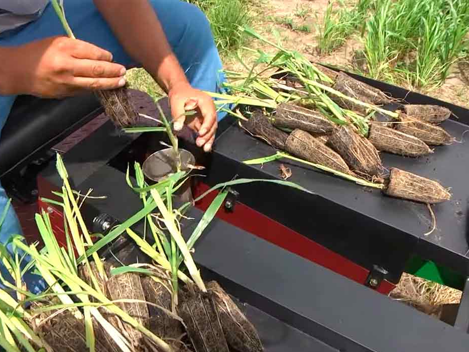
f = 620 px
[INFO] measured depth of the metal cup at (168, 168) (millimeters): 929
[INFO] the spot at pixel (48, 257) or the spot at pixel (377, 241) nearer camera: spot at pixel (48, 257)
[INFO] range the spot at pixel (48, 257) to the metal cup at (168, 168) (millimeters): 244
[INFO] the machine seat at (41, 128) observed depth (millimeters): 1030
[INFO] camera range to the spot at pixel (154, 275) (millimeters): 776
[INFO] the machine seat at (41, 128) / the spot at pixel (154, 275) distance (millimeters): 387
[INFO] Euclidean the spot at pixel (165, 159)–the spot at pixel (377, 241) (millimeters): 333
